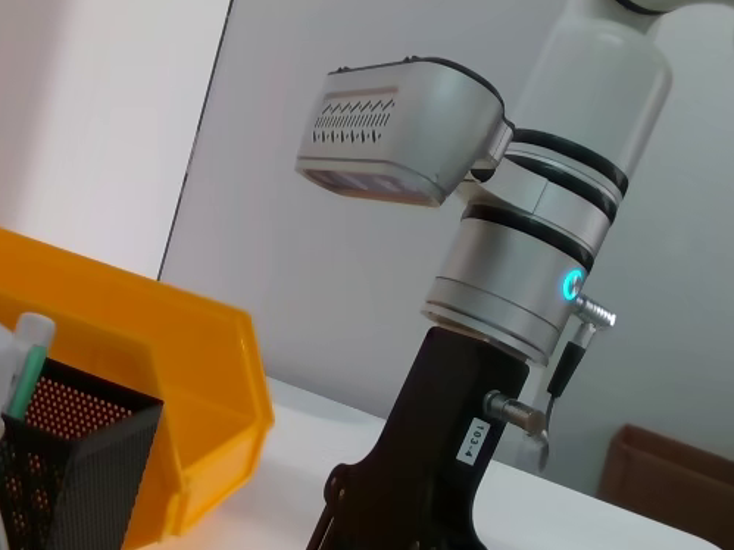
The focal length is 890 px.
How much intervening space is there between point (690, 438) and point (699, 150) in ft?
2.739

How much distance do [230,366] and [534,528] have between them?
28.2 cm

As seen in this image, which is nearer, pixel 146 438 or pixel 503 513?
pixel 146 438

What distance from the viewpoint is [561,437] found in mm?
2678

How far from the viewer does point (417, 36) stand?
85.7 centimetres

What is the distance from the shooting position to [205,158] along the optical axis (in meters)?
0.907

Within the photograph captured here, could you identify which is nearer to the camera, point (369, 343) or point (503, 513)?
point (503, 513)

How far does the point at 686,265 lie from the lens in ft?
8.447

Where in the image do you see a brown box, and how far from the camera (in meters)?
[672,478], 2.370 meters

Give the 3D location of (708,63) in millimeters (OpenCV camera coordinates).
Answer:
(943, -584, 2504)

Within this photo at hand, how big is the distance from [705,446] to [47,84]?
2.380 m

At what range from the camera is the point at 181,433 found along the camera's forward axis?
1.752 ft

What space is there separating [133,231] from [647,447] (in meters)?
2.111

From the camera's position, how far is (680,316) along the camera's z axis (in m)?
2.591

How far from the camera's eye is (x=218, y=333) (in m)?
0.541

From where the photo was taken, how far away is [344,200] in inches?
34.63

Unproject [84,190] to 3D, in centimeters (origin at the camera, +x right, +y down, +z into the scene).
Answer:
(-23.3, -7.0, 75.3)

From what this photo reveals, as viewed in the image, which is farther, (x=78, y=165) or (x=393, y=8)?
(x=393, y=8)
